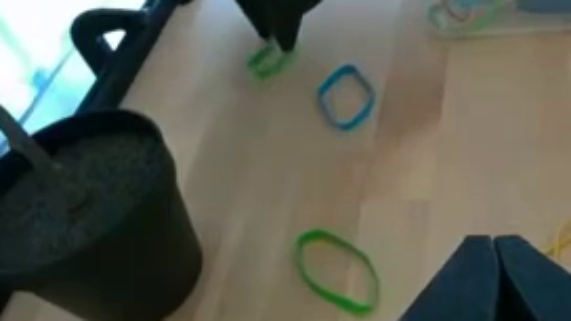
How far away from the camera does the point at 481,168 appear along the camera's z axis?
441 mm

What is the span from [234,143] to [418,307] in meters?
0.47

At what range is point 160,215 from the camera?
1.322 feet

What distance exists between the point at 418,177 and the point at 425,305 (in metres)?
0.38

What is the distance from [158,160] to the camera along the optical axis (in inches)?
16.06

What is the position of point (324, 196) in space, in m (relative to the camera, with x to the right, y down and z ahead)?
(0.028, 0.025, 0.473)

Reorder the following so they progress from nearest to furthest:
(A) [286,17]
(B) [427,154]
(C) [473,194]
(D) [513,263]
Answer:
(D) [513,263], (C) [473,194], (B) [427,154], (A) [286,17]

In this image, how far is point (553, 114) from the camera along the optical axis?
45.1cm

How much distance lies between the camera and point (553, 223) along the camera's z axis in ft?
1.29

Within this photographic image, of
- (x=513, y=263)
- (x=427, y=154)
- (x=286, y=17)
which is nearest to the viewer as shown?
(x=513, y=263)

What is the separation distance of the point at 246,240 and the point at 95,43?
31.6 centimetres

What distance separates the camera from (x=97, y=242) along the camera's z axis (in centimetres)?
37.1

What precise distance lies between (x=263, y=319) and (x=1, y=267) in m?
0.14

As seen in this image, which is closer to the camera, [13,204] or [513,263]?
[513,263]

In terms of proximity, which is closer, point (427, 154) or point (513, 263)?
point (513, 263)

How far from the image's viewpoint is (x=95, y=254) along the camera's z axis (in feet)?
1.23

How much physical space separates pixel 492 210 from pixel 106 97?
359 mm

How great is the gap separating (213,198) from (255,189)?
3.2 centimetres

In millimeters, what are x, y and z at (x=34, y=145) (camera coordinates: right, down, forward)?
(-132, -8, 394)

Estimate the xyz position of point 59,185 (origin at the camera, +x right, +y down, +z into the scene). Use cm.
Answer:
(-12.4, 1.4, 41.2)

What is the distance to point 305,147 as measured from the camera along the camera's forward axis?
51.2cm

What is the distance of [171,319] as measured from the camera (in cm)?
44.5

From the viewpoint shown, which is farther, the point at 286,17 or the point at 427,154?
the point at 286,17
